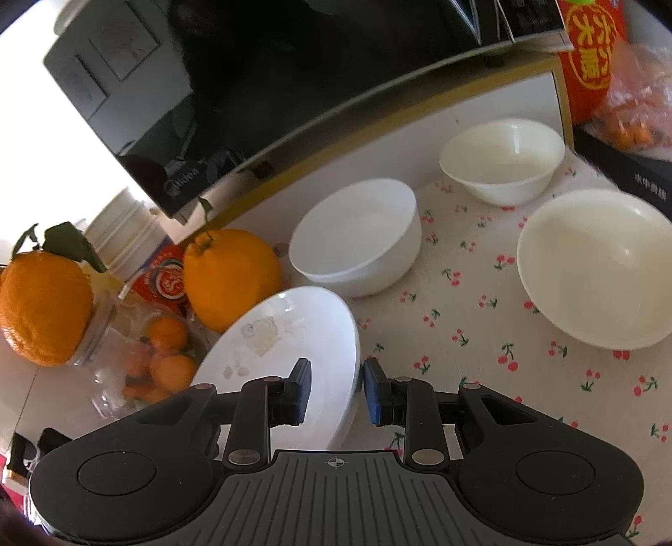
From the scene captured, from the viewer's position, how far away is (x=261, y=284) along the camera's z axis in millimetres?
266

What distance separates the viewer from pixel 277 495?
0.046 metres

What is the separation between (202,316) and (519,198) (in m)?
0.289

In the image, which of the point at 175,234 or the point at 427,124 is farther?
the point at 175,234

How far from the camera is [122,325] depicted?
230 millimetres

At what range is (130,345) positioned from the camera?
23.3 cm

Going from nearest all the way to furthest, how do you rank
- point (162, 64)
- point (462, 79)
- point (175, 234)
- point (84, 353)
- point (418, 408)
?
1. point (418, 408)
2. point (162, 64)
3. point (84, 353)
4. point (462, 79)
5. point (175, 234)

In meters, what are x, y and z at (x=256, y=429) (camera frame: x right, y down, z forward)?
(-0.019, 0.033, 0.067)

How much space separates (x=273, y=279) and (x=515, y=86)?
327 millimetres

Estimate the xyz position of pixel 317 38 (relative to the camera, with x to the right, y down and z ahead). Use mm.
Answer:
(-15, -195, 186)

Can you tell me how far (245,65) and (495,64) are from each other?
26.3 centimetres

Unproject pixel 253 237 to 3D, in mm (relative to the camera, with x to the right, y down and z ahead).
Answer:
(-76, -49, 280)

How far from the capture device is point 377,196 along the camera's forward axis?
26.2 centimetres

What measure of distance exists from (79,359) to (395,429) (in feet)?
0.844

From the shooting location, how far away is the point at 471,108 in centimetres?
26.6

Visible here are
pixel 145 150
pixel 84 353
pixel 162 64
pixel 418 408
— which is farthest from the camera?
pixel 145 150

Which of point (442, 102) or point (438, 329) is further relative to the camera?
point (442, 102)

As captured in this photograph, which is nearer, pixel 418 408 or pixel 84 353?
pixel 418 408

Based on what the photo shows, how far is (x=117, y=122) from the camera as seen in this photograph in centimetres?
19.8

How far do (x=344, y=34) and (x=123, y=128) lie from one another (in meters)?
0.203

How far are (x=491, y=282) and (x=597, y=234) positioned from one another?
0.288 feet

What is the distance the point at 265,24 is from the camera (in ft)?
0.565

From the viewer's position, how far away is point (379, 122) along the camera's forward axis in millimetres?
277
